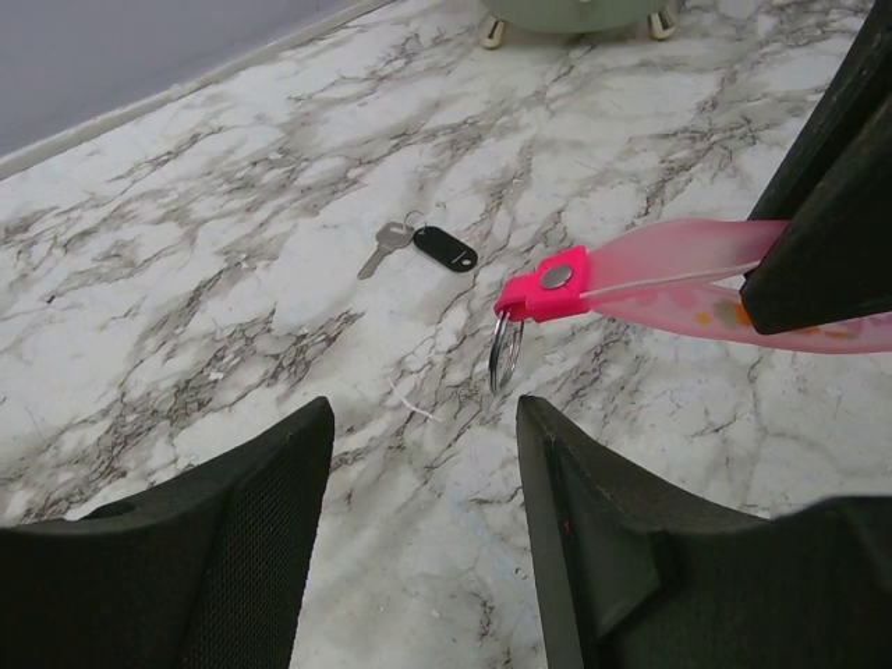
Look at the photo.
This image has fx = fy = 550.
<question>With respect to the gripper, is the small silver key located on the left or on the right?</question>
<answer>left</answer>
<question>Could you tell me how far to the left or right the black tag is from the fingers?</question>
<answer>right: 1.2 cm</answer>
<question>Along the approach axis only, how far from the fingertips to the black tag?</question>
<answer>18.3 cm</answer>
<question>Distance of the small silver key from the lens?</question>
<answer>36.5 cm</answer>
